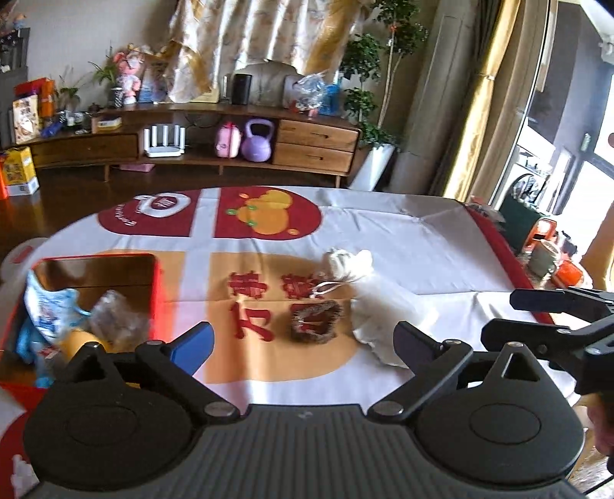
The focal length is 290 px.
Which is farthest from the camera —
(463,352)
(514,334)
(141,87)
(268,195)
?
(141,87)

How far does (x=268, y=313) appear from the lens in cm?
35.5

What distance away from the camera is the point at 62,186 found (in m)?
1.369

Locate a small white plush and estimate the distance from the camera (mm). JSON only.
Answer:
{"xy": [347, 263], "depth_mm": 406}

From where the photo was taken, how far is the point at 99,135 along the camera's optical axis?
1.292 meters

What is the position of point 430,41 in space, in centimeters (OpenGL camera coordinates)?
(85.6, 145.4, -140.5)

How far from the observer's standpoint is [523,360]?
7.1cm

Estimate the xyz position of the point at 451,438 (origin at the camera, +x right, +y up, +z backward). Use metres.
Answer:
(0.029, -0.036, -0.043)

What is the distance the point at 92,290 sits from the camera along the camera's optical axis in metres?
0.304

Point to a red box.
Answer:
(159, 284)

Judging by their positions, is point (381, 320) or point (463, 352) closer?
point (463, 352)

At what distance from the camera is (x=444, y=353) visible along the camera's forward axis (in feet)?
0.297

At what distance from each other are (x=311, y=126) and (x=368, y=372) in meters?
1.574

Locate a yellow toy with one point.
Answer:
(77, 342)

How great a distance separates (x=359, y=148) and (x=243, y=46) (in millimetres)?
994

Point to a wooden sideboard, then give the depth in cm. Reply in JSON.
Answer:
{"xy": [313, 133], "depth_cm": 162.8}

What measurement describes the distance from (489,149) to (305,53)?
4.431 ft

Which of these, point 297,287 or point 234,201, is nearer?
point 297,287

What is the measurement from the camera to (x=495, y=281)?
0.521m

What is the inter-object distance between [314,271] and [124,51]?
1.970 m

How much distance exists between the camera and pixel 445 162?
1711mm

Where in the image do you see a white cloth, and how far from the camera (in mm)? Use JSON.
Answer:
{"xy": [388, 323], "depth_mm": 358}

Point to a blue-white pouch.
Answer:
(48, 307)
